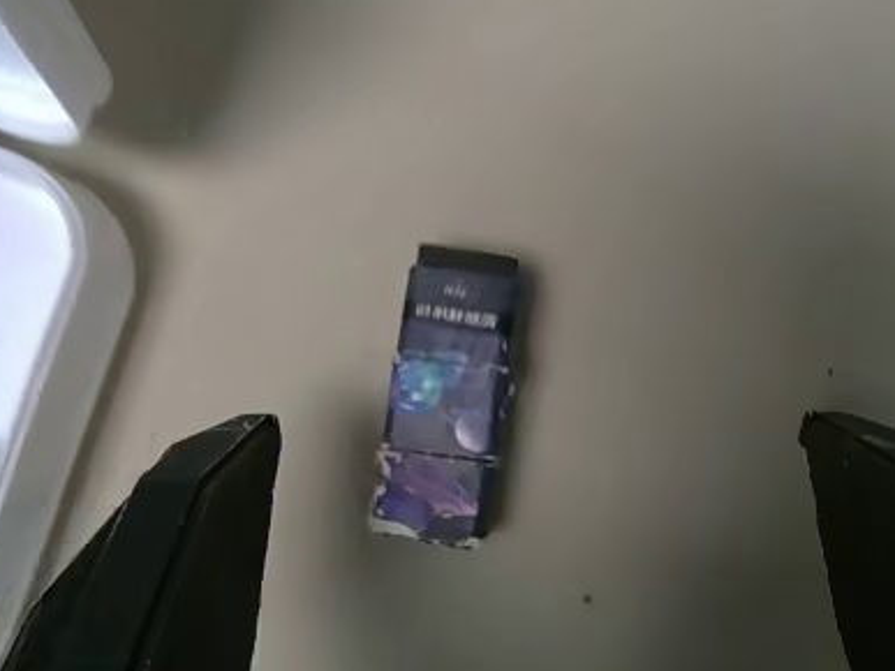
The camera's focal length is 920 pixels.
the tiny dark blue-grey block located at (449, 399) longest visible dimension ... 0.04 m
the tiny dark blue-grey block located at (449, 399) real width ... 0.02 m
